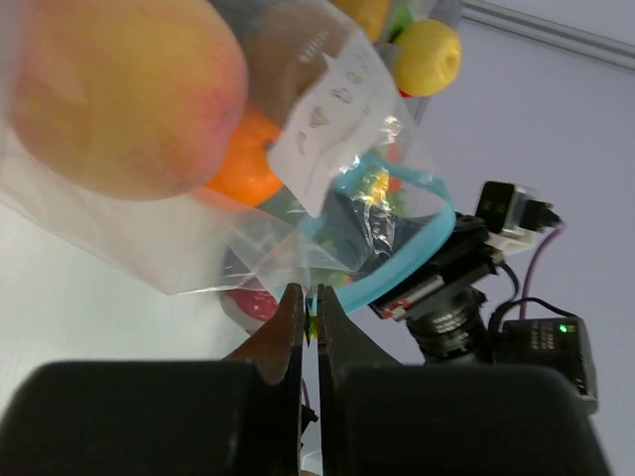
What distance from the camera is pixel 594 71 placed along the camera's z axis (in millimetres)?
691

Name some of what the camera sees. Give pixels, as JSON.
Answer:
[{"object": "peach", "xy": [119, 94]}]

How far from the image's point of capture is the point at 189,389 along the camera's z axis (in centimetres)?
3.1

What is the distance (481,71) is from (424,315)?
0.645 meters

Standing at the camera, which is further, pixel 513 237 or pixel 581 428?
pixel 513 237

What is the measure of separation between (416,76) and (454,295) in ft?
0.836

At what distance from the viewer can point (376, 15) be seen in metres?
0.308

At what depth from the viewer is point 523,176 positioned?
29.19 inches

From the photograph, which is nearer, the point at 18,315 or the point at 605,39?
the point at 18,315

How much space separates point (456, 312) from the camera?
289 millimetres

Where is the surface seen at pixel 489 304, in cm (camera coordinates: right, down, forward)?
(34.4, 12.8, 77.6)

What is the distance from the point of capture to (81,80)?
0.159 m

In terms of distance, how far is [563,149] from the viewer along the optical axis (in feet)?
2.352

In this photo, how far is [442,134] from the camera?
2.550ft

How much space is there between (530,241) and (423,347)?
4.69 inches

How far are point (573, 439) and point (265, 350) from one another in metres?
0.062

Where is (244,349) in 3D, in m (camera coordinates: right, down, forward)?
(-0.016, 0.023, 0.083)

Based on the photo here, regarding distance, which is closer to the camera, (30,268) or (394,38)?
(30,268)
